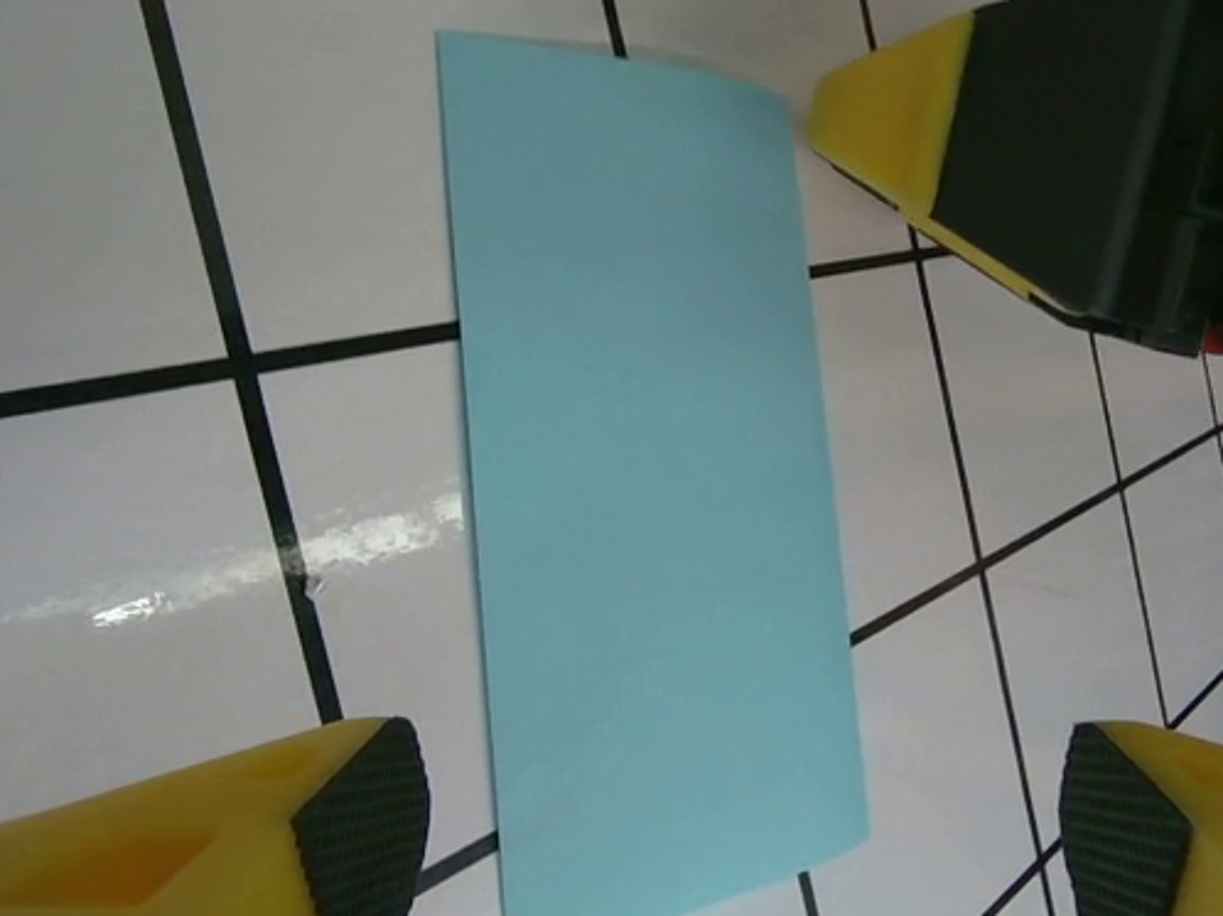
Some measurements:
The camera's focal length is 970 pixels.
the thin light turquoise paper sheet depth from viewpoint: 22cm.
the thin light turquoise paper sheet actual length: 20cm.
